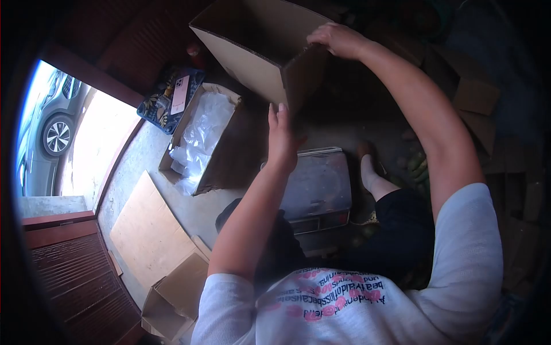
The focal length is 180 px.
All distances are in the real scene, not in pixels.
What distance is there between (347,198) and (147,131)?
1.079 metres

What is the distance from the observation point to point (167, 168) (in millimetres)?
510

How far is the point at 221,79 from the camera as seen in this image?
2.452 ft

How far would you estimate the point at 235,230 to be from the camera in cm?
26.2

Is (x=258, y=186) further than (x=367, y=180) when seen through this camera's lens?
No

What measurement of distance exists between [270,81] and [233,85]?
0.363 m

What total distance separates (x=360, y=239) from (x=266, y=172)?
0.595 meters

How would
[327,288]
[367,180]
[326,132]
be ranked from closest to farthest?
[327,288] → [367,180] → [326,132]

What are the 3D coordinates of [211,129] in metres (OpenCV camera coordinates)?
(-0.223, -0.123, 0.471)

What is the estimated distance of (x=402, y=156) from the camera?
2.307 ft

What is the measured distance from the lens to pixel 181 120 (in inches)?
19.75

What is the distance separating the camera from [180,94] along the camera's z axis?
552mm

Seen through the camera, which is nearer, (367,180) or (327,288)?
(327,288)

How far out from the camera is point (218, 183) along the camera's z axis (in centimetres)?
67.7

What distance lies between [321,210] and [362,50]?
54.2cm

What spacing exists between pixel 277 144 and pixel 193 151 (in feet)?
1.262

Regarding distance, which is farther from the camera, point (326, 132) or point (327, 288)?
point (326, 132)

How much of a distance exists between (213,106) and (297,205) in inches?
17.96

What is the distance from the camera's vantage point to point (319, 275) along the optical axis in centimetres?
28.7

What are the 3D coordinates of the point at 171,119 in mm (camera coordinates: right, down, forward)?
(-448, -200, 549)

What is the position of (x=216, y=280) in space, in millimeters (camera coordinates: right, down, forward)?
(-111, 168, 218)

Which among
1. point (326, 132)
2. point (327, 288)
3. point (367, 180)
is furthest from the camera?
point (326, 132)

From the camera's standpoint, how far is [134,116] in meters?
0.715
